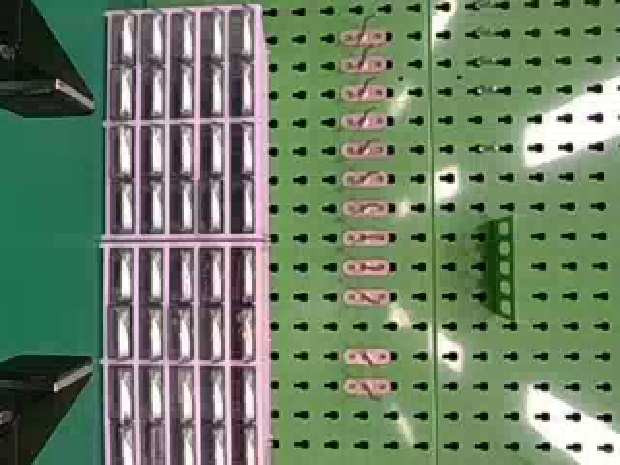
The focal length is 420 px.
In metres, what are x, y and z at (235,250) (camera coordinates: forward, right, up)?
(0.565, -0.102, -0.025)

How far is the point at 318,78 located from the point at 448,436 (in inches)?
25.35

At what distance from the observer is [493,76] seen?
73.2 centimetres

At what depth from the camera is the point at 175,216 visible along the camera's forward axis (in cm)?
57.1

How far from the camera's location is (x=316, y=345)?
71.0 centimetres

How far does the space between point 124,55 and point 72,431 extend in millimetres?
500

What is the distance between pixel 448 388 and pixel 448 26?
620 millimetres

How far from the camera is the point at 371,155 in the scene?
72.4 centimetres

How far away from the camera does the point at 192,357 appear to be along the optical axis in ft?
1.841

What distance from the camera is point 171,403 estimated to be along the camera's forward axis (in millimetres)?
558

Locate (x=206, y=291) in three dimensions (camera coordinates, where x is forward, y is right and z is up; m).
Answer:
(0.564, -0.142, -0.081)

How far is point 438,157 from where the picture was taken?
0.725 m

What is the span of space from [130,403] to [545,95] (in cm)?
81.5

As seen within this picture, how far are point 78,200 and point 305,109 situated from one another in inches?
15.61

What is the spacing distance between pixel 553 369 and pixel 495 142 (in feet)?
1.275

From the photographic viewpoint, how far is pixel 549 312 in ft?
2.350

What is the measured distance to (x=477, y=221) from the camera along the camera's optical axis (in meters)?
0.721

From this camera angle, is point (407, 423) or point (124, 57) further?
point (407, 423)

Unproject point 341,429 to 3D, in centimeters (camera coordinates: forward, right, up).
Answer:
(70.4, 5.3, -33.1)

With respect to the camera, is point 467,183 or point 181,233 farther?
point 467,183

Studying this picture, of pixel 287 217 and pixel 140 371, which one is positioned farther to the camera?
pixel 287 217
